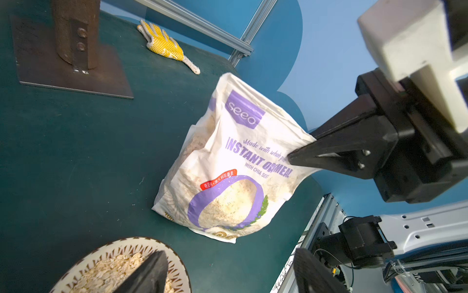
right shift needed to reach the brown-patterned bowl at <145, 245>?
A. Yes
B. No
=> B.
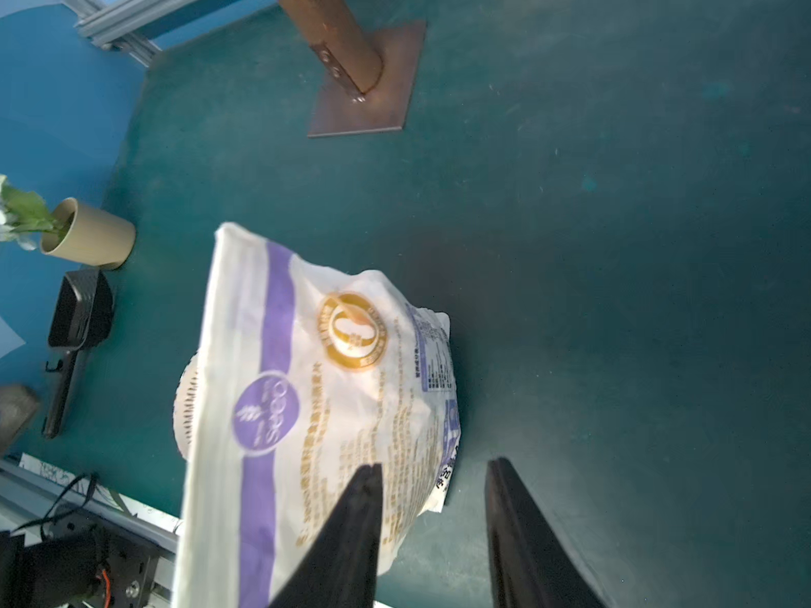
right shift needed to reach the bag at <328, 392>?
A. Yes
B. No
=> B.
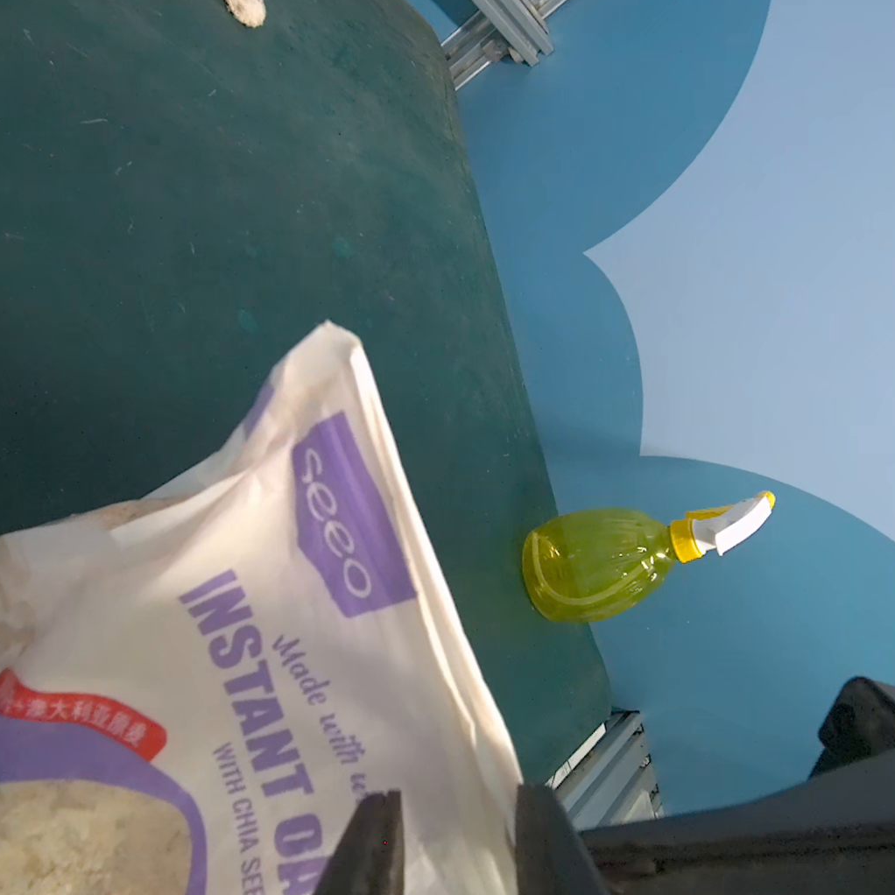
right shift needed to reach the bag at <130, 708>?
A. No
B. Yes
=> A.
